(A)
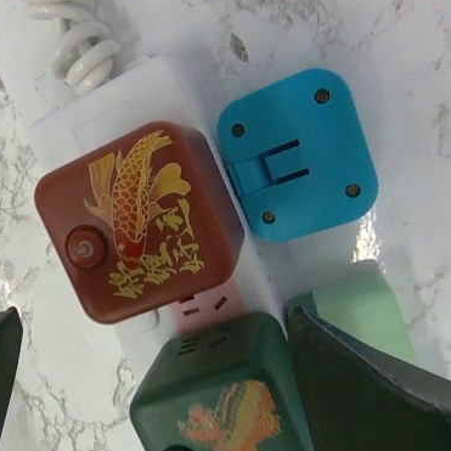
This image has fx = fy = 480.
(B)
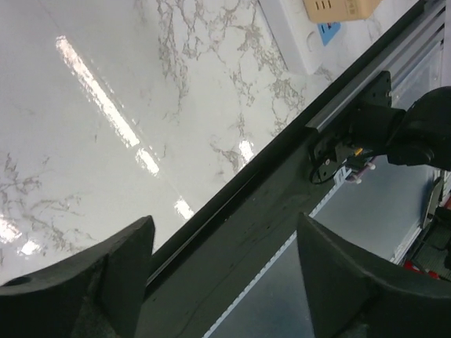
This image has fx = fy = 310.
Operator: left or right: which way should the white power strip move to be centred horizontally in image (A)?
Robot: right
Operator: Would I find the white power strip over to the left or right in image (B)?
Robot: right
